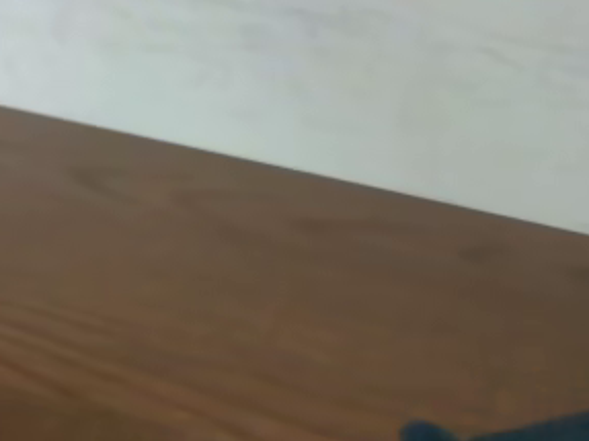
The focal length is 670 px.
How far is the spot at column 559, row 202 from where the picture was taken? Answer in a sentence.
The camera's distance to the spot at column 559, row 202 comes out to 0.569 m.
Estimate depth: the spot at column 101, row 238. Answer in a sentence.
From the viewpoint of this photo, the spot at column 101, row 238 is 0.491 m away.
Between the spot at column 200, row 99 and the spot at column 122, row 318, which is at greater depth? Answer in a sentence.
Seen from the camera, of the spot at column 200, row 99 and the spot at column 122, row 318 the further one is the spot at column 200, row 99.
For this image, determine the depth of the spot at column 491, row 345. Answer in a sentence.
In camera coordinates, the spot at column 491, row 345 has a depth of 0.417 m.
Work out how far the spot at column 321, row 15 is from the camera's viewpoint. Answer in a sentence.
The spot at column 321, row 15 is at a depth of 0.568 m.
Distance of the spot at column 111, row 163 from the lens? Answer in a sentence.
Seen from the camera, the spot at column 111, row 163 lies at a depth of 0.609 m.
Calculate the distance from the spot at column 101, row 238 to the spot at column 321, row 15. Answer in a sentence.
The spot at column 101, row 238 and the spot at column 321, row 15 sit about 0.254 m from each other.
